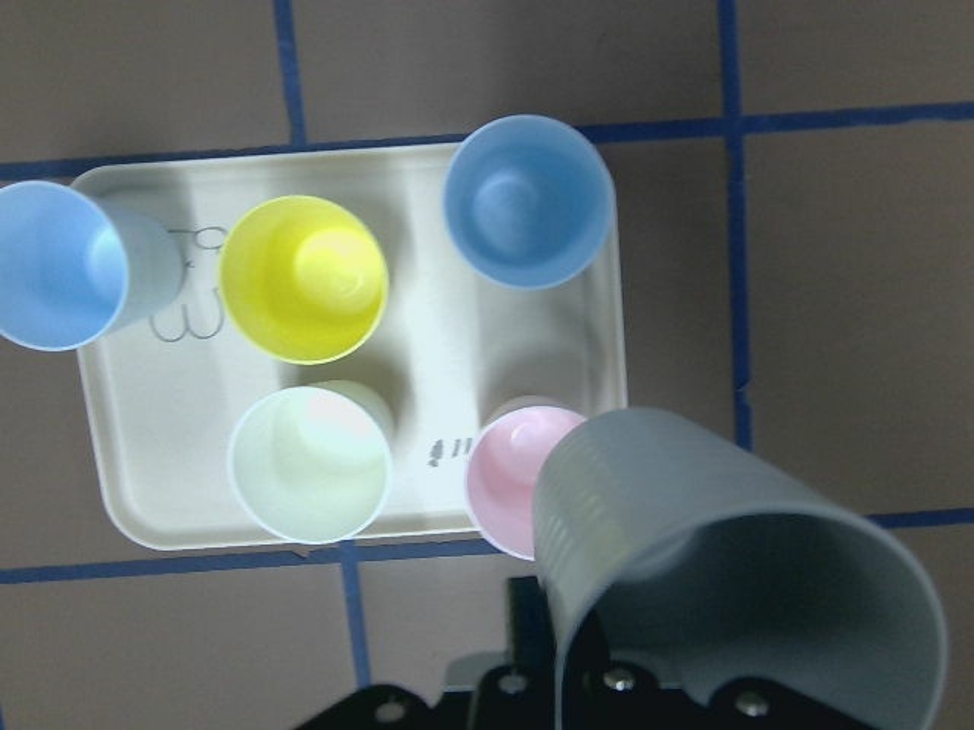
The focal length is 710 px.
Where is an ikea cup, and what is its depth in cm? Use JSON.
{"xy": [528, 193], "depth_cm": 36.5}
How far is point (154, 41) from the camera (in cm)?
37.4
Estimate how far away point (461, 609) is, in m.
0.434
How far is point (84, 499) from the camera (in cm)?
42.2
